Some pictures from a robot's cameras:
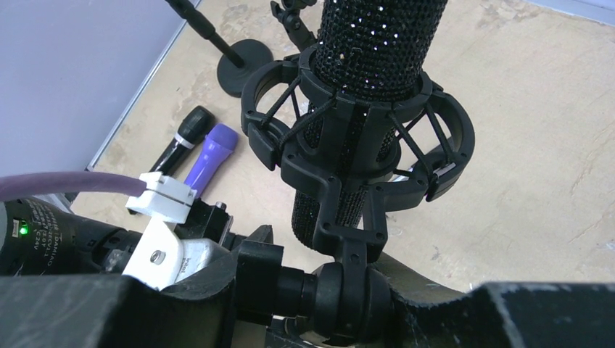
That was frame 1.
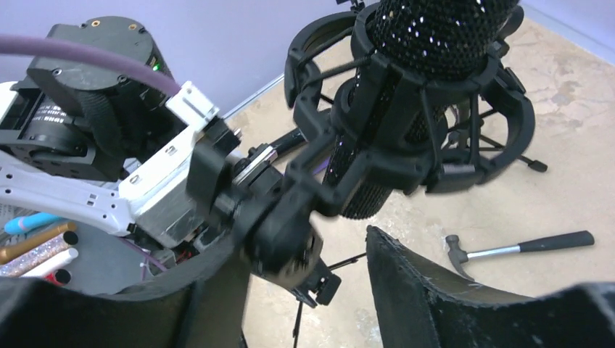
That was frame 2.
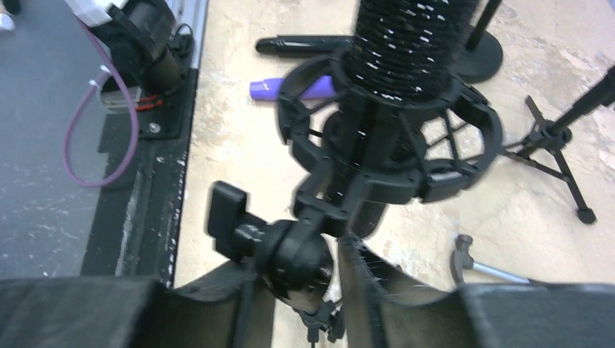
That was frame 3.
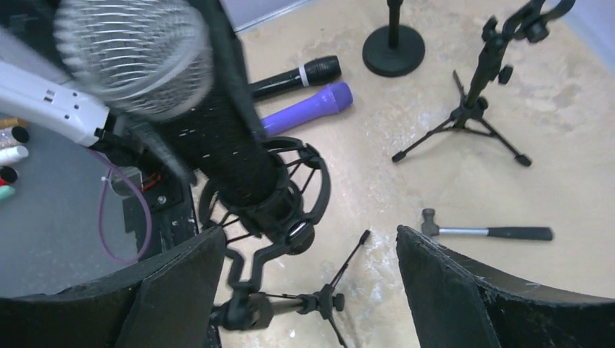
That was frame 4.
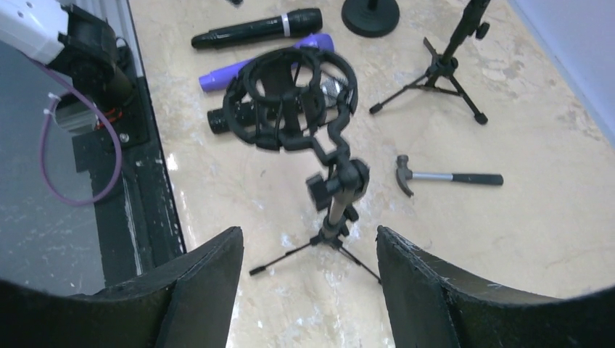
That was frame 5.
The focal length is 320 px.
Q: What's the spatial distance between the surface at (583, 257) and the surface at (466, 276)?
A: 52.5cm
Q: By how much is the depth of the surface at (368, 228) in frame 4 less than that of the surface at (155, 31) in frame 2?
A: 13.0cm
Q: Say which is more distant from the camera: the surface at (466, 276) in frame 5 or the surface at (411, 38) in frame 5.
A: the surface at (411, 38) in frame 5
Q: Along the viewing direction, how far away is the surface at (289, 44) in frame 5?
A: 57.1cm
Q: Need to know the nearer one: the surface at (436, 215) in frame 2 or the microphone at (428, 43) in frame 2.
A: the microphone at (428, 43) in frame 2
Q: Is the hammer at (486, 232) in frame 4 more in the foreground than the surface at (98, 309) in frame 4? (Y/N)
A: N
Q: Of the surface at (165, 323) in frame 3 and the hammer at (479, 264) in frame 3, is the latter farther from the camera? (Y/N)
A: Y
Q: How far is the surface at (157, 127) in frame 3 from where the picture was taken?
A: 45.0cm
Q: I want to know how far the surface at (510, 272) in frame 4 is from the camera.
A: 41.8cm
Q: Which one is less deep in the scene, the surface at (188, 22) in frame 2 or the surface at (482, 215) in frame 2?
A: the surface at (482, 215) in frame 2
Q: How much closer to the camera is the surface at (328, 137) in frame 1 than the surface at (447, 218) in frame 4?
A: 31.5cm
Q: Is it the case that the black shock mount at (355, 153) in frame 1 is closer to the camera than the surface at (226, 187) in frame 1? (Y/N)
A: Y
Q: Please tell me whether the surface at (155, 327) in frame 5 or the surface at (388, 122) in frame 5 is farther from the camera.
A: the surface at (388, 122) in frame 5
